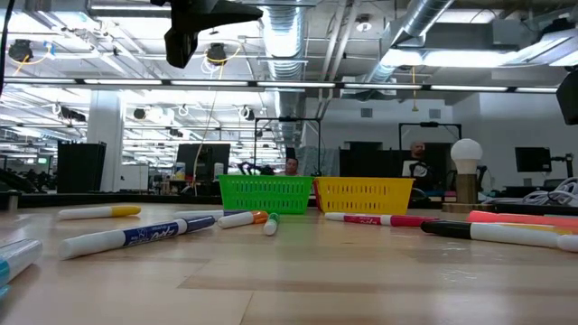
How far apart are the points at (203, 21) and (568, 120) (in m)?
0.338
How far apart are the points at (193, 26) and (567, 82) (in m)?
0.330
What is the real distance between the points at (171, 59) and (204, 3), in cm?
7.0
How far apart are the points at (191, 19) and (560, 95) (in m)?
0.339
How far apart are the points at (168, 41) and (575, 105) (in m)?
0.366
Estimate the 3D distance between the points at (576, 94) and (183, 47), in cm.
34.9
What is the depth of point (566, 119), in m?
0.249
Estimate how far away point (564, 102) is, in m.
0.248
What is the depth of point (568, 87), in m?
0.235
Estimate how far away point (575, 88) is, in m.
0.227
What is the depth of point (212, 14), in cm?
28.8
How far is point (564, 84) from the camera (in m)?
0.240
